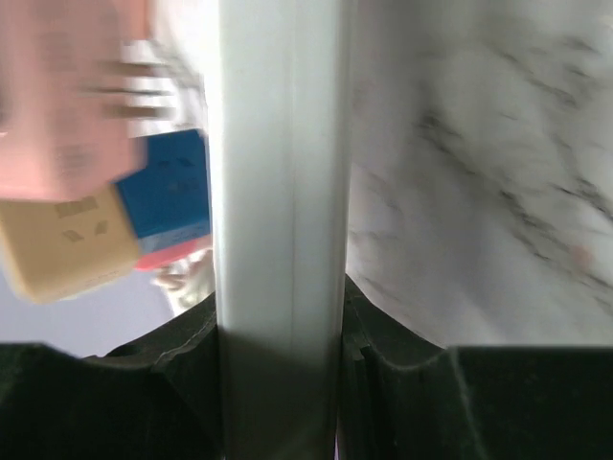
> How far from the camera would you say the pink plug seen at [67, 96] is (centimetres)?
9.5
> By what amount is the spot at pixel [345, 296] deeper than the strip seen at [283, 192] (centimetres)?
3.4
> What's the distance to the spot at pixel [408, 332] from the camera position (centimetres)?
8.7
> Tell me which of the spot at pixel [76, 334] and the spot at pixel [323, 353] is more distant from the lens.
spot at pixel [76, 334]
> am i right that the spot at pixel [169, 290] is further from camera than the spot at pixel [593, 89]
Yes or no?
Yes.
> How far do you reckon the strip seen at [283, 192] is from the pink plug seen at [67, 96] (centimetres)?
6.5
